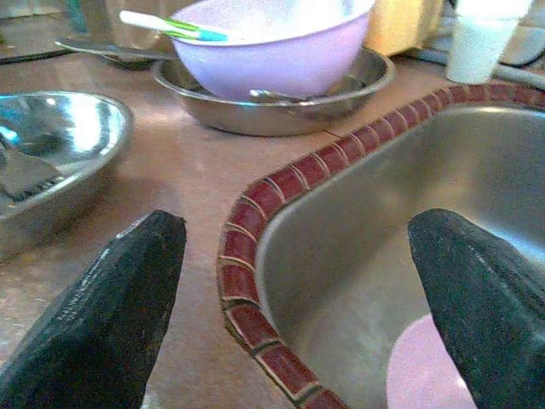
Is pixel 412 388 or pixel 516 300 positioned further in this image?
pixel 412 388

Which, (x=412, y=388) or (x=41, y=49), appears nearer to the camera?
(x=412, y=388)

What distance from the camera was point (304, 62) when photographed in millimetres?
207

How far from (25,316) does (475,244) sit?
14.8cm

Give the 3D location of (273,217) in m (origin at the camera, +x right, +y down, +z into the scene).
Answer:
(0.000, 0.009, 0.185)

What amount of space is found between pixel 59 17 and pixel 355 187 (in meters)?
0.677

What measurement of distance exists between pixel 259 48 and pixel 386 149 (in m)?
0.118

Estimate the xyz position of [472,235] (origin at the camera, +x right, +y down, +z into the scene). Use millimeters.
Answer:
(46, 8, 78)

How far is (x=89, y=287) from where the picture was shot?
0.061 metres

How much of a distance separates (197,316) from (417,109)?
24.1cm

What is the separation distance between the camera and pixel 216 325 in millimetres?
121

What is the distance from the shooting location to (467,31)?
0.941 ft

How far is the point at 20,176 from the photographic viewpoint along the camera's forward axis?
0.178 meters

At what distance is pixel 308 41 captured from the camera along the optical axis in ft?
0.641

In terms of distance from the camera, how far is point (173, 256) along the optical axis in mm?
86

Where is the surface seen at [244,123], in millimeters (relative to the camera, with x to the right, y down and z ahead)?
(-18, -51, 223)

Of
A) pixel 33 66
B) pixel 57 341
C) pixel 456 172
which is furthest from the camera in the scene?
pixel 33 66

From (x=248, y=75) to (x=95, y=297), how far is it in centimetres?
17.8

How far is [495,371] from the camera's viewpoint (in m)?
0.066

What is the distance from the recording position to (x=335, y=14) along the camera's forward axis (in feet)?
0.882

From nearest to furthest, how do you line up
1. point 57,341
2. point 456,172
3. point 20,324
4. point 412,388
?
point 57,341, point 20,324, point 412,388, point 456,172

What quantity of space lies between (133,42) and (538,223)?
418 millimetres

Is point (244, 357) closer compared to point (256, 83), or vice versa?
point (244, 357)
